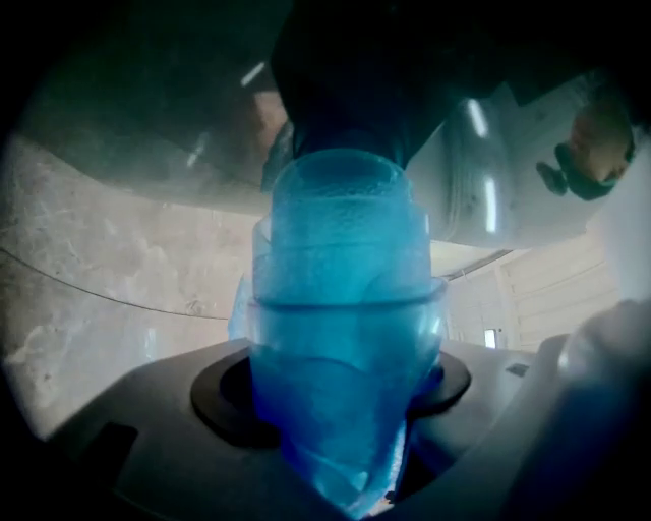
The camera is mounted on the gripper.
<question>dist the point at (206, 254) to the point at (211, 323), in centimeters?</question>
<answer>The 3D distance between the point at (206, 254) and the point at (211, 323) comes to 15.6cm.</answer>
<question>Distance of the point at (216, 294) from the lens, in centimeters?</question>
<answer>The z-distance from the camera to the point at (216, 294) is 31.3cm.</answer>
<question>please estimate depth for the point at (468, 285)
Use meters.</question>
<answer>The distance between the lens and the point at (468, 285) is 2.076m.</answer>
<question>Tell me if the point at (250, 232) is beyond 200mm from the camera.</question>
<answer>Yes.</answer>
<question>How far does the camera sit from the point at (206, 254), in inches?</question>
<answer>The point at (206, 254) lies at roughly 11.2in from the camera.</answer>
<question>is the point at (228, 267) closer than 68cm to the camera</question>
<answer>Yes.</answer>
